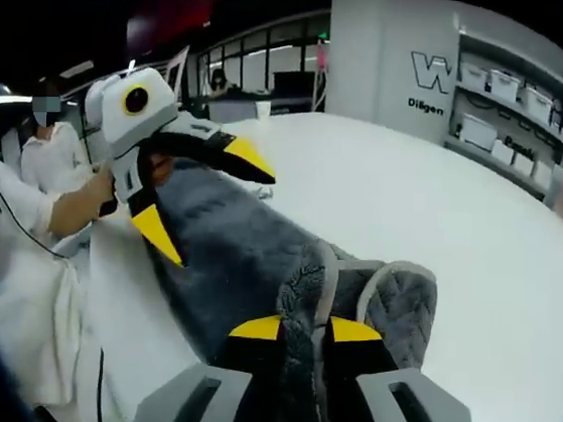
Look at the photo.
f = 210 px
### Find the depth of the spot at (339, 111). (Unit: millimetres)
2613 mm

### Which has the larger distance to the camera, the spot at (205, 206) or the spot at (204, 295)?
the spot at (205, 206)

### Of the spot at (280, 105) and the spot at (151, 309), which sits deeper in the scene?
the spot at (280, 105)

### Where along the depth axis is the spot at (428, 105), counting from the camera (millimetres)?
1867 mm

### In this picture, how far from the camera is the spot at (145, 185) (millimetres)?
143 mm

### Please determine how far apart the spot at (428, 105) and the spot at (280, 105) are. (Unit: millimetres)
1840 mm

